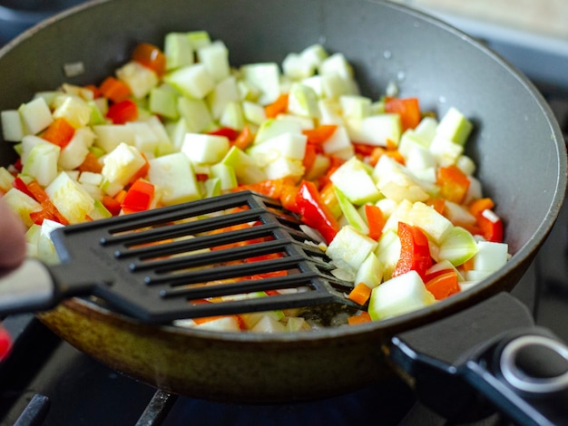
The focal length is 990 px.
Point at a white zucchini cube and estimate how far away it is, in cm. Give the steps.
Position in the image: (399, 296)
Edges: (368, 307), (425, 286)
Size in the image = sqrt((425 - 368)^2 + (307 - 286)^2) = 61 px
Real size: about 2.5 cm
Depth = focal length * real size / size in the image = 990 * 2.5 / 61 = 40.6 cm
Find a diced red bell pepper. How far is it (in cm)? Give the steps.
Position in the image: (316, 211)
Edges: (299, 185), (332, 238)
Size in the image = sqrt((332 - 299)^2 + (238 - 185)^2) = 62 px
Real size: about 3.0 cm
Depth = focal length * real size / size in the image = 990 * 3.0 / 62 = 47.9 cm
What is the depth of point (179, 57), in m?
0.54
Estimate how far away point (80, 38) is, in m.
0.51
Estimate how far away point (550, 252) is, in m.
0.51
